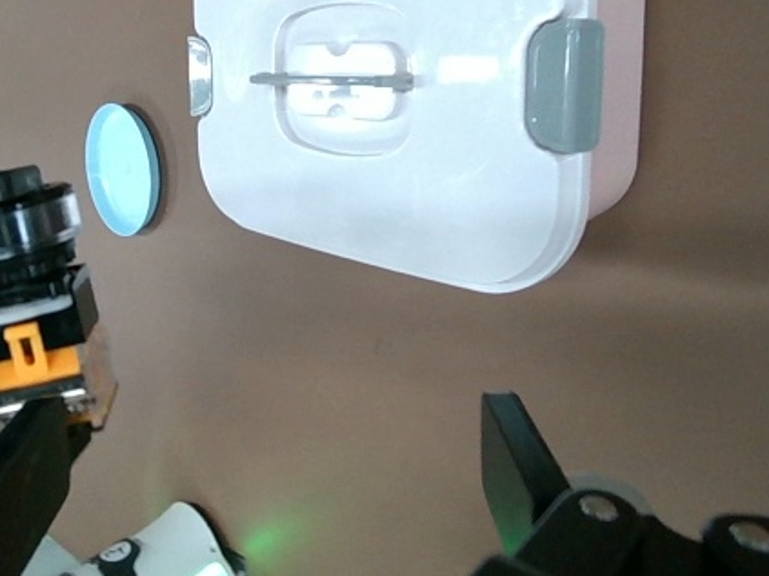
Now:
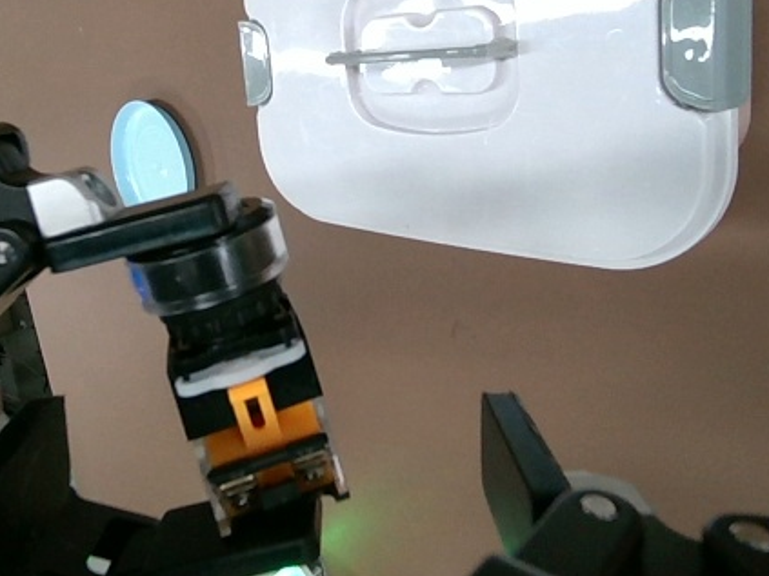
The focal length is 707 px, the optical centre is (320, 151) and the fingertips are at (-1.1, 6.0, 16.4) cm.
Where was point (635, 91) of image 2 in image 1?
[504, 130]
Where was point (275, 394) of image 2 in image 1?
[45, 337]
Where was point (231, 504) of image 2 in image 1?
[3, 425]
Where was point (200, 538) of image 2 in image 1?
out of view
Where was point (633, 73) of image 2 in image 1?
[503, 113]
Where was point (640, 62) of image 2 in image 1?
[509, 104]
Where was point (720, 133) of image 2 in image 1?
[573, 174]
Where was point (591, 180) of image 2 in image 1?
[465, 208]
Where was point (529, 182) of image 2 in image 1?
[416, 205]
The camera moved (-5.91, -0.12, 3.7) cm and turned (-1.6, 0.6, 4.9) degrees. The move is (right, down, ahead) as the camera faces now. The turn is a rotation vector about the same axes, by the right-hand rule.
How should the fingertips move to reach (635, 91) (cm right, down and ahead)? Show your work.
In image 1: (504, 130)
Lens distortion: small
Corrected for the turn = (504, 130) rotated by (1.6, -0.6, -4.9) degrees = (493, 95)
Parallax in x = 493 − 635 = -142 px
Pixels from centre = 493 − 320 = 173 px
Depth = (focal length × move right − pixels from centre × move ahead) / parallax = (707 × (-5.91) − 173 × 3.7) / (-142) = (-4178.37 − 640.1) / (-142) = -4818.47 / (-142) = 33.9 cm
Right of the camera = (x − centre x) × depth / focal length = (635 − 320) × 33.9 / 707 = 15.1 cm
Down from the camera = (y − centre y) × depth / focal length = (91 − 151) × 33.9 / 707 = -2.9 cm
Offset = (right, down, depth) − fingertips = (15.1, -2.9, 33.9) − (-1.1, 6.0, 16.4) = (16.2, -8.9, 17.5) cm
Between the fingers? no
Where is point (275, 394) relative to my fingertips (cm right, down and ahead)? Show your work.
In image 1: (45, 337)
Lens distortion: small
Corrected for the turn = (45, 337) rotated by (1.6, -0.6, -4.9) degrees = (55, 340)
Parallax in x = 55 − 275 = -220 px
Pixels from centre = 55 − 320 = -265 px
Depth = (focal length × move right − pixels from centre × move ahead) / parallax = (707 × (-5.91) − (-265) × 3.7) / (-220) = (-4178.37 − (-980.5)) / (-220) = -3197.87 / (-220) = 14.5 cm
Right of the camera = (x − centre x) × depth / focal length = (275 − 320) × 14.5 / 707 = -0.9 cm
Down from the camera = (y − centre y) × depth / focal length = (394 − 151) × 14.5 / 707 = 5.0 cm
Offset = (right, down, depth) − fingertips = (-0.9, 5.0, 14.5) − (-1.1, 6.0, 16.4) = (0.2, -1.0, -1.9) cm
Between the fingers? maybe
